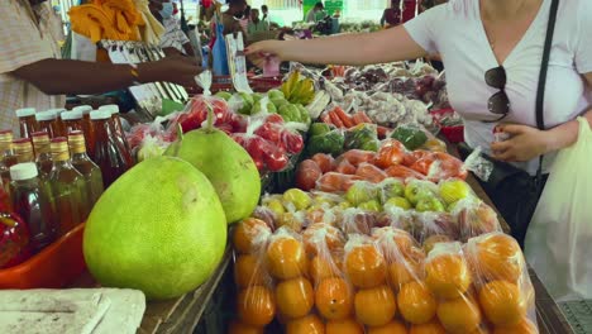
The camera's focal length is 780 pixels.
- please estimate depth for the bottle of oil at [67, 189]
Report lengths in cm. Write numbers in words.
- One hundred seventy-four centimetres
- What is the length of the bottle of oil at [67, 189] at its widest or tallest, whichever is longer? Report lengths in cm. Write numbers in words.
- Twenty centimetres
